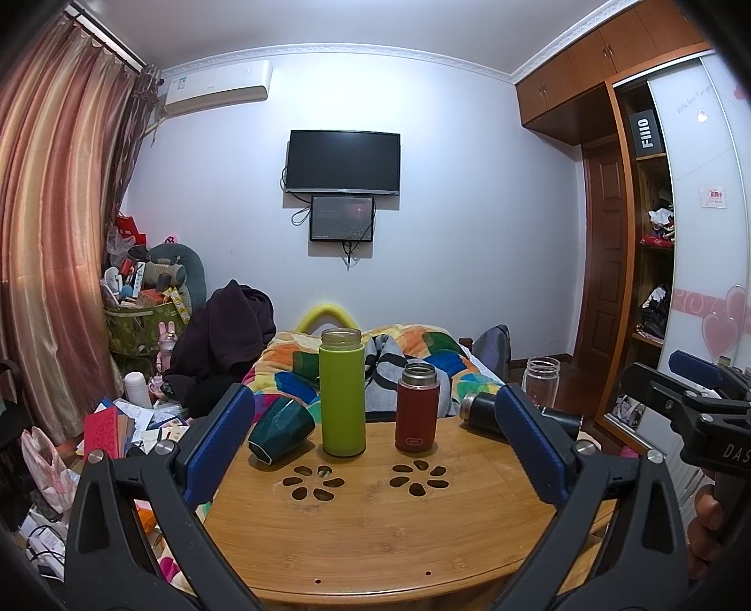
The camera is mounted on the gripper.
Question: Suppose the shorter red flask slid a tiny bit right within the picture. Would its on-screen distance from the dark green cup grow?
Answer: Yes

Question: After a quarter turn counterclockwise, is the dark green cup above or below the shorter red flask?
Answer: Below

